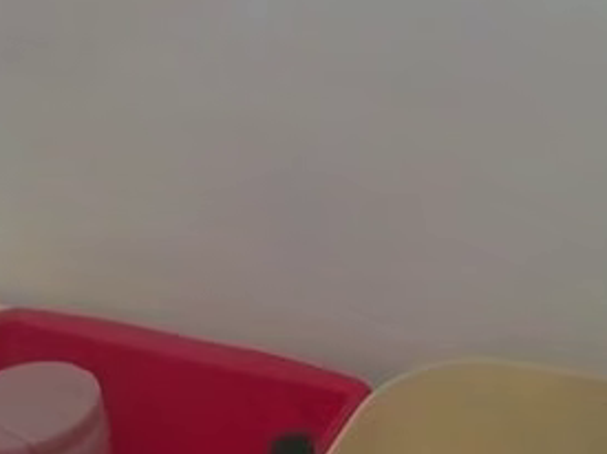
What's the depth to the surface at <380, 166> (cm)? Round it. about 41 cm
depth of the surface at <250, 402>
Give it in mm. about 369 mm
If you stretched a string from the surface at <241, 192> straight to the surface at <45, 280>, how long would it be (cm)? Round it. about 15 cm
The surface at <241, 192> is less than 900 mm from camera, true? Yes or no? yes
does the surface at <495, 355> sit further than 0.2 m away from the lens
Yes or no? yes
